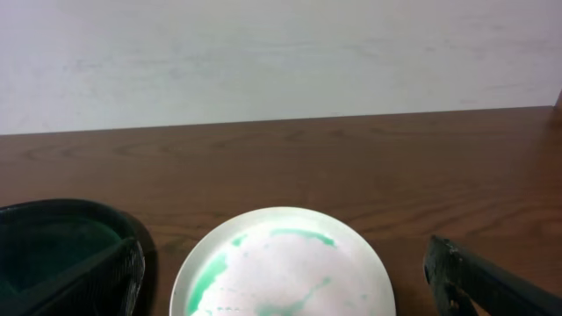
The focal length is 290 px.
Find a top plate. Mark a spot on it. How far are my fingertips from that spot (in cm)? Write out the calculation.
Where the fingertips would meet: at (277, 261), depth ≈ 9.5 cm
Top plate: at (284, 262), depth ≈ 28.4 cm
Forward = object depth - fingertip depth = 28.4 - 9.5 = 18.9 cm
Right of the fingertips ≈ 0.6 cm
Down from the fingertips ≈ 7.1 cm
Total distance = sqrt(forward^2 + right^2 + down^2) = sqrt(18.9^2 + 0.6^2 + 7.1^2) = 20.2 cm
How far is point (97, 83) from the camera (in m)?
0.592
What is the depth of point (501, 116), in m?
0.568
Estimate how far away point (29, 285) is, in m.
0.288
